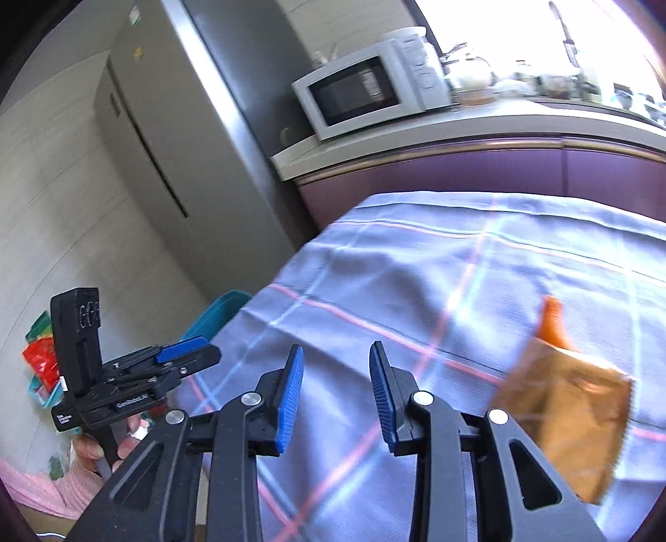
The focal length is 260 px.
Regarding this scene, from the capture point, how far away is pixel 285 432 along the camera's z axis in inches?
2.72

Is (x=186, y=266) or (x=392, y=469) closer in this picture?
(x=392, y=469)

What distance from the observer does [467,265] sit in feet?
0.723

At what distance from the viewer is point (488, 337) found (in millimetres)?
162

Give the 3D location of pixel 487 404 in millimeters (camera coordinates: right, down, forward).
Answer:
(96, 73, 129)

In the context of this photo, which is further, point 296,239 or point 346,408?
point 296,239

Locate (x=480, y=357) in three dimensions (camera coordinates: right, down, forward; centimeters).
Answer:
(10.2, 4.8, 15.4)

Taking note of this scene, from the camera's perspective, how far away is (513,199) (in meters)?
0.256

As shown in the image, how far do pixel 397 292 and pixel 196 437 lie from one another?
20.3 centimetres

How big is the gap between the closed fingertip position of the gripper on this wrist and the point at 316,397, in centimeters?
7.5

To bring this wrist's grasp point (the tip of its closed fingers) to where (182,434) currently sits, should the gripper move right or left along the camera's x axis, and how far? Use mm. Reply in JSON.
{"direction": "left", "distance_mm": 46}

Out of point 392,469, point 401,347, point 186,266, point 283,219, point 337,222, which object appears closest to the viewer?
point 392,469

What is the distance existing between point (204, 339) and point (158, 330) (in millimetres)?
1326

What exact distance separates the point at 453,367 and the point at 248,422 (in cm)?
14.4

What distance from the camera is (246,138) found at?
1.983 ft

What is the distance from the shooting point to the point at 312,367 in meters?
0.208

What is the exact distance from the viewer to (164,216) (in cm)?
101.8

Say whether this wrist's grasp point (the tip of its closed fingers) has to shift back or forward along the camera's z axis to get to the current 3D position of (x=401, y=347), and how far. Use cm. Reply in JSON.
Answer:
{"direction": "forward", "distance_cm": 6.2}

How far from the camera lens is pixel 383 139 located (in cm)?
51.7

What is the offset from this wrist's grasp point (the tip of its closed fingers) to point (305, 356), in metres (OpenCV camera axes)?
(-0.027, 0.023, 0.090)

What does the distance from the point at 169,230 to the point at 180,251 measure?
5.75 inches

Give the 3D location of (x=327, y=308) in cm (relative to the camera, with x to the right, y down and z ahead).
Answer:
(-0.7, 2.0, 25.9)

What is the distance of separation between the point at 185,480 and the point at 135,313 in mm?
1493

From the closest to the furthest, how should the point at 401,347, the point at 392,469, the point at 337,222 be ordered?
the point at 392,469 → the point at 401,347 → the point at 337,222

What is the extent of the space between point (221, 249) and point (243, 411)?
3.413ft

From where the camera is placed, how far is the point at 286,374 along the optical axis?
92 mm
